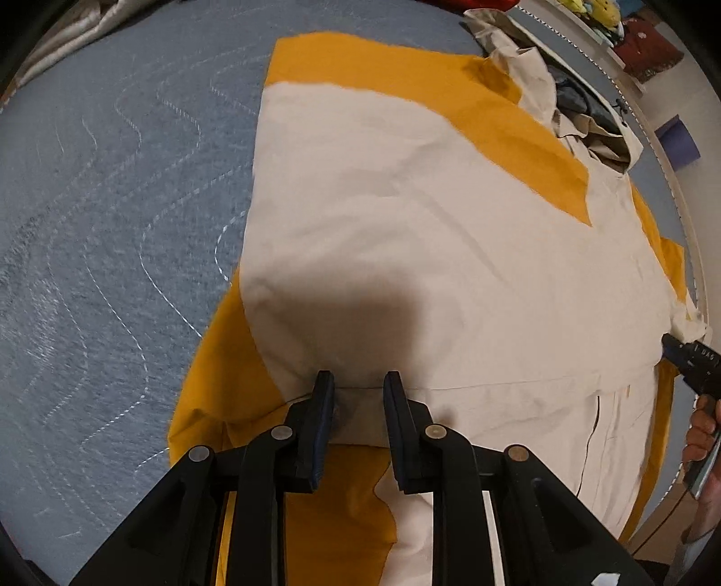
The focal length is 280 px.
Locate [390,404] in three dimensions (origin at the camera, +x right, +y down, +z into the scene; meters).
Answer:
(0.011, 0.037, 0.096)

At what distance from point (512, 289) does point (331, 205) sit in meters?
0.109

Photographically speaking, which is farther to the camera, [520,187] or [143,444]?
[520,187]

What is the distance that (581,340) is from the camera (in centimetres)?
15.6

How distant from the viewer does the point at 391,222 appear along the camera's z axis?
12.5 cm

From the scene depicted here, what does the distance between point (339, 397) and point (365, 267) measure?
0.194 feet

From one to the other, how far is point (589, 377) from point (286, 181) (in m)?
0.247

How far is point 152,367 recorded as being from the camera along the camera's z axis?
117 millimetres

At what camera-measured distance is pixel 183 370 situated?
12.1 centimetres

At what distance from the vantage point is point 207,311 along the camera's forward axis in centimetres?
13.0

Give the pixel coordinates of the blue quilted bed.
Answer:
(113, 203)

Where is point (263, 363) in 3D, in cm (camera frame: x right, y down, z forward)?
(-4.2, 2.6, 11.4)

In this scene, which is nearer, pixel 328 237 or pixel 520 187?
pixel 328 237

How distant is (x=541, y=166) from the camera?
16.2 cm

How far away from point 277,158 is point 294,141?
0.013 meters

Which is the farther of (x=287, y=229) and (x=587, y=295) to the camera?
(x=587, y=295)

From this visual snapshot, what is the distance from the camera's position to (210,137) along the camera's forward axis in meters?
0.141

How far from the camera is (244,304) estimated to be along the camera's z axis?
11.7cm
